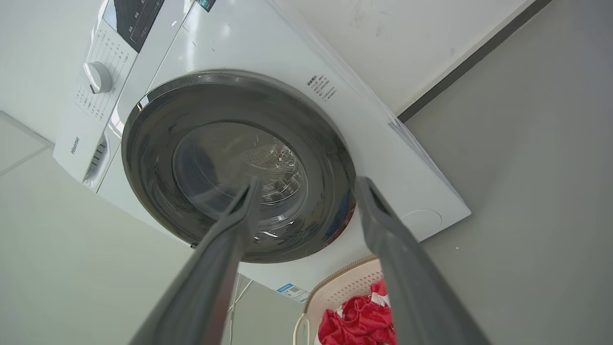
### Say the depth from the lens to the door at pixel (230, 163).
550 mm

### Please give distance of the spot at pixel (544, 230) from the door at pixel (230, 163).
674 mm

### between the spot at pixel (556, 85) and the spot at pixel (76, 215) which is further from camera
the spot at pixel (76, 215)

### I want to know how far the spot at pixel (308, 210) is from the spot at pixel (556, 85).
741 mm

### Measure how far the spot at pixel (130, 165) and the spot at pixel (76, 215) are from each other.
985 mm

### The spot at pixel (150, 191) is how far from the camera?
523 mm

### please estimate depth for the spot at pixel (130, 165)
478 mm

